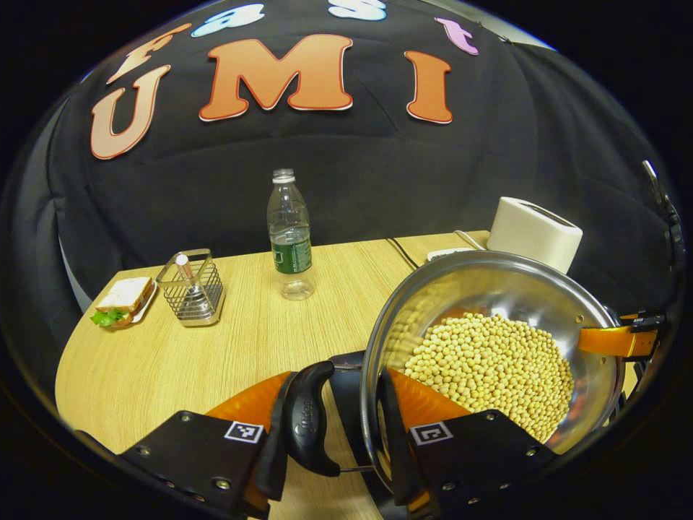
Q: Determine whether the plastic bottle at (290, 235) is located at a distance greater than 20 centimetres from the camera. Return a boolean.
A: True
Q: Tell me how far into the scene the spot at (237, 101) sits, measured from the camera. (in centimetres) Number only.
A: 36.8
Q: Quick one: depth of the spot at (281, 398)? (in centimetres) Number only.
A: 9.3
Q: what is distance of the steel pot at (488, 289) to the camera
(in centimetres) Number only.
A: 21.8
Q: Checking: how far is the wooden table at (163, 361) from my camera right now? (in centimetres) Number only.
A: 24.4
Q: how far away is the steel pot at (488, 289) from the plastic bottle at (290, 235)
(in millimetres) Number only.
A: 271
